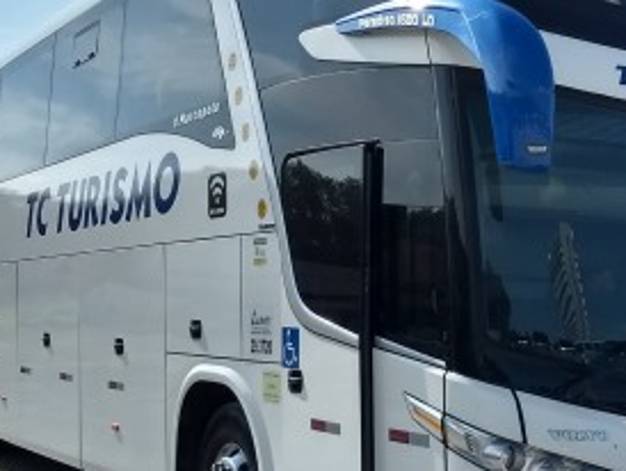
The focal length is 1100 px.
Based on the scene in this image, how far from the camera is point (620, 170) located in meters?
4.78

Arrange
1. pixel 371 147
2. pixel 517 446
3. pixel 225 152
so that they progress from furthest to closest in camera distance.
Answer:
pixel 225 152
pixel 371 147
pixel 517 446

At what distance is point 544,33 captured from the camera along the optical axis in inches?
190

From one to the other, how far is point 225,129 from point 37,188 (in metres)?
3.92

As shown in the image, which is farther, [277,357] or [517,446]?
[277,357]

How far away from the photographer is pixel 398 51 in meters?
4.95

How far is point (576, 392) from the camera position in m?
4.39

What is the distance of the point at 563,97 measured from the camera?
15.5ft

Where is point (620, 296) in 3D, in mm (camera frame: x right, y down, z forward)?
(1301, 256, 4595)

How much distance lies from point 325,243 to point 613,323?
152 centimetres

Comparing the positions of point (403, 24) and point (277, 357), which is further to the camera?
point (277, 357)

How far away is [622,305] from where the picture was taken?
4586 millimetres

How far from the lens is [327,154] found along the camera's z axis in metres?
5.47

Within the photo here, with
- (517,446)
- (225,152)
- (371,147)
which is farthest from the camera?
(225,152)

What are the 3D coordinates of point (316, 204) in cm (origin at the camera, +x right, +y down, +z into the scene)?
(2, -15, 554)

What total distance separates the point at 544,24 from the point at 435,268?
3.97 ft

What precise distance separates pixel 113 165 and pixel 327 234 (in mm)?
3264

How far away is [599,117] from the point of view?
479 cm

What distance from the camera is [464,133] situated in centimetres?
461

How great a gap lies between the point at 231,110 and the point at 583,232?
2.52 metres

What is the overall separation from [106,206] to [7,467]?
4.56 m

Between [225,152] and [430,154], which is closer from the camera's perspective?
[430,154]

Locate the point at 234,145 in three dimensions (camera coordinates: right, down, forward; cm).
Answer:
(-45, -52, 642)
